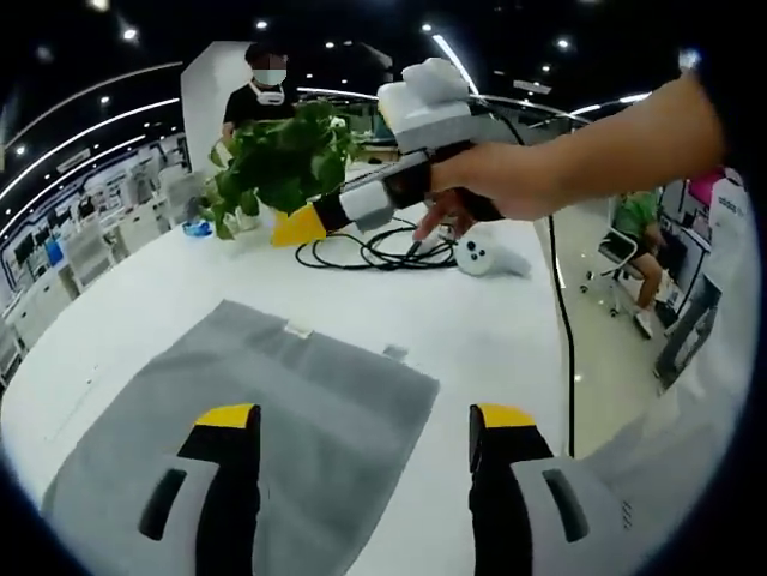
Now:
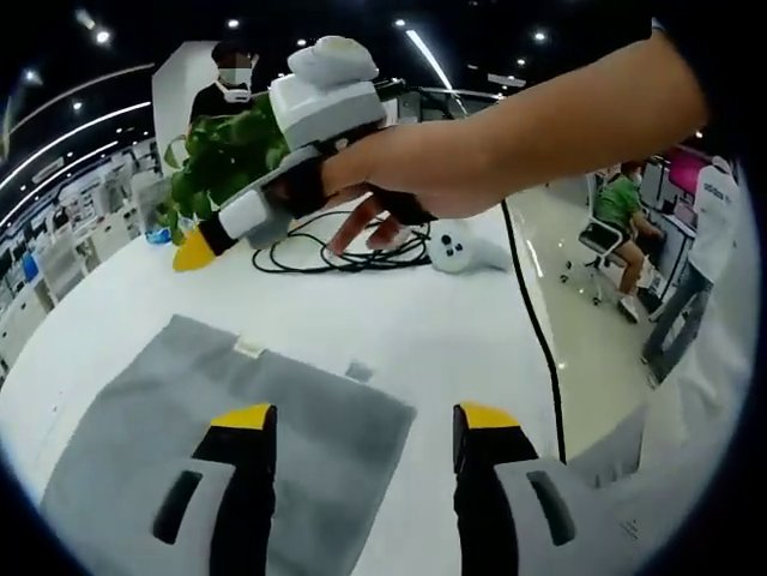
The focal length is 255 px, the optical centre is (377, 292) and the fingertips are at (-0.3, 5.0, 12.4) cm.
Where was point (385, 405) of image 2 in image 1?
[415, 379]
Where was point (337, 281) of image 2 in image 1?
[375, 277]
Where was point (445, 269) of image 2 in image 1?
[469, 272]
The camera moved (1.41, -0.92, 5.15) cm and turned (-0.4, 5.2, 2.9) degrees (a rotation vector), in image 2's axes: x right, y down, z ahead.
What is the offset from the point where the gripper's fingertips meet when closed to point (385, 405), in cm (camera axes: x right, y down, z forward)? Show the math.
Same point in image 1: (415, 379)
Lens distortion: too large to triangulate
Estimated depth ≈ 20.1 cm
Right of the camera ≈ 0.7 cm
Down from the camera ≈ 9.6 cm
From the fingertips = (right, down, depth) - fingertips = (0.7, 9.6, 20.1) - (-0.3, 5.0, 12.4) = (1.0, 4.6, 7.7) cm
Is that point where the fingertips would close? no
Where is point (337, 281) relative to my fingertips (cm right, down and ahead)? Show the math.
Same point in image 1: (375, 277)
Lens distortion: small
With the camera's turn undone = (375, 277) rotated by (0.4, -5.2, -2.9) degrees = (351, 276)
Shift in x = 351 - 337 = 14 px
Pixels from centre = 351 - 377 = -26 px
Depth = (focal length · move right - pixels from centre · move ahead) / shift = (255 · 1.41 - (-26) · 5.15) / 14 = (359.55 - (-133.9)) / 14 = 493.45 / 14 = 35.2 cm
Right of the camera = (x - centre x) · depth / focal length = (337 - 377) · 35.2 / 255 = -5.5 cm
Down from the camera = (y - centre y) · depth / focal length = (281 - 292) · 35.2 / 255 = -1.5 cm
From the fingertips = (right, down, depth) - fingertips = (-5.5, -1.5, 35.2) - (-0.3, 5.0, 12.4) = (-5.2, -6.5, 22.8) cm
Is that point where the fingertips would close? no
